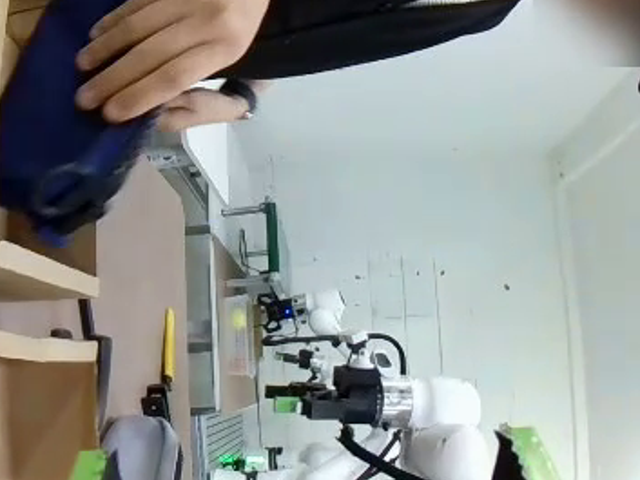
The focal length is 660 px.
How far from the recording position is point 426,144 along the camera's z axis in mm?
3793

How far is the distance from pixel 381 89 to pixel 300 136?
0.651 meters

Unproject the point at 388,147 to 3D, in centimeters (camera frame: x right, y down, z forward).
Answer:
(40.5, -54.2, 381.7)

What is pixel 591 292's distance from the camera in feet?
10.951

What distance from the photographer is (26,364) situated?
1.624 feet

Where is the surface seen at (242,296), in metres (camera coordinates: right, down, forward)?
(-0.285, 0.205, 2.390)

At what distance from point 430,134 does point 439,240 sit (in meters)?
0.610

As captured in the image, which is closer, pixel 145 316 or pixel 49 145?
pixel 49 145

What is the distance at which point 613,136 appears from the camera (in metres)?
3.004

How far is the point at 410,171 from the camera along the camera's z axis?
3.908m

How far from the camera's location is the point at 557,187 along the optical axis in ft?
12.509

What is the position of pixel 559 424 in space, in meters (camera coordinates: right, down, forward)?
(1.367, 1.022, 3.453)

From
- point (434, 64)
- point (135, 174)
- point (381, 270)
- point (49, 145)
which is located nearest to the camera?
point (49, 145)

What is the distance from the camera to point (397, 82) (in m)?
3.202

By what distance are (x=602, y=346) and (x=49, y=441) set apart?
126.01 inches

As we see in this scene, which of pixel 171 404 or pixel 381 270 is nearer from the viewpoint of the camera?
pixel 171 404

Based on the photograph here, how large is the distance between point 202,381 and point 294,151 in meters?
2.110

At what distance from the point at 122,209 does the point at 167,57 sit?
1.739 ft

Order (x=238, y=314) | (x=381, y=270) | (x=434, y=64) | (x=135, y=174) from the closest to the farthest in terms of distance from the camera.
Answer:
1. (x=135, y=174)
2. (x=238, y=314)
3. (x=434, y=64)
4. (x=381, y=270)

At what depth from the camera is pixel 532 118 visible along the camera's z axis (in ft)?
11.394

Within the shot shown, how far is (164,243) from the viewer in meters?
1.073

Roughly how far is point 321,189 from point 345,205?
17.4 cm

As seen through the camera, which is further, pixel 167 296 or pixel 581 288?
pixel 581 288
